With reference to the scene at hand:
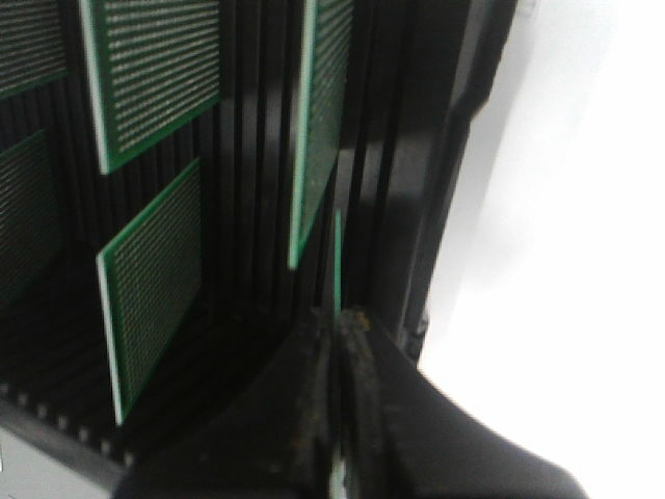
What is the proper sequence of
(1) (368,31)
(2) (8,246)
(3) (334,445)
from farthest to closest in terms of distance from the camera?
(2) (8,246) > (1) (368,31) > (3) (334,445)

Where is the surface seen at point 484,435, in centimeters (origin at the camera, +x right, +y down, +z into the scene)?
(2.1, 2.8, 7.0)

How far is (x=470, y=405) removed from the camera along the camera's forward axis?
20.3 centimetres

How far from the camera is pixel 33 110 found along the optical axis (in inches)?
8.70

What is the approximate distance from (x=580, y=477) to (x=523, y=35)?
0.521 ft

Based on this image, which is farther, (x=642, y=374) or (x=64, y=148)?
(x=64, y=148)

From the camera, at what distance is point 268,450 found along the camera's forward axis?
6.3 cm

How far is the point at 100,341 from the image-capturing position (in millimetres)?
192

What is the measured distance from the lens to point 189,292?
202 mm

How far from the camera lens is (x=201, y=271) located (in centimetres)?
21.3

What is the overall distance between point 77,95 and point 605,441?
0.24 m

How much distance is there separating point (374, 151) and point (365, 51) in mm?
30

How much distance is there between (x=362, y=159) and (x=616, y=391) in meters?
0.12

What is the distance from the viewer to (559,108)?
0.530 ft

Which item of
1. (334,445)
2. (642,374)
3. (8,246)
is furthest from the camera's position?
(8,246)

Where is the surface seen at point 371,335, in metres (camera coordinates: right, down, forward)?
(0.008, 0.023, 0.107)

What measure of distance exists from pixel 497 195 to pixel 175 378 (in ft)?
0.42

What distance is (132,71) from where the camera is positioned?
117mm

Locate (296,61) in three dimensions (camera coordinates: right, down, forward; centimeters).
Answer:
(-1.2, -5.3, 16.3)

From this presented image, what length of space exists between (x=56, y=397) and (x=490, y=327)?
152 mm

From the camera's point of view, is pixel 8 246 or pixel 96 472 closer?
pixel 96 472

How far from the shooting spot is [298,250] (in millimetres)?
102

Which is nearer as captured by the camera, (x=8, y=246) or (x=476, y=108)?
(x=476, y=108)
